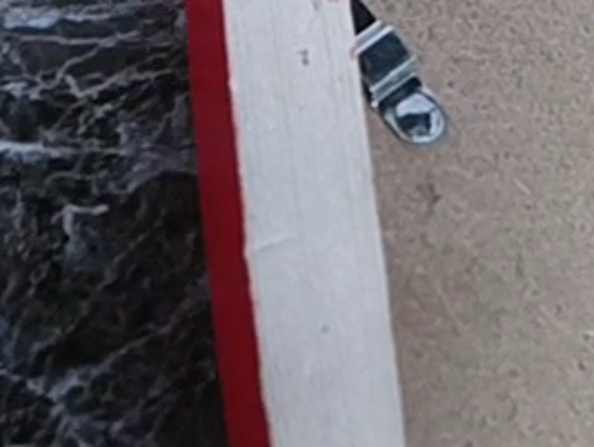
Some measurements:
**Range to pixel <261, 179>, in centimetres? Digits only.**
9.2

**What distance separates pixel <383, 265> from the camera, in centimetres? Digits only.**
9.4

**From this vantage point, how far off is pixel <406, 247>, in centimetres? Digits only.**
9.6

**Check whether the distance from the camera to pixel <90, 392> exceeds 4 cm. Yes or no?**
yes

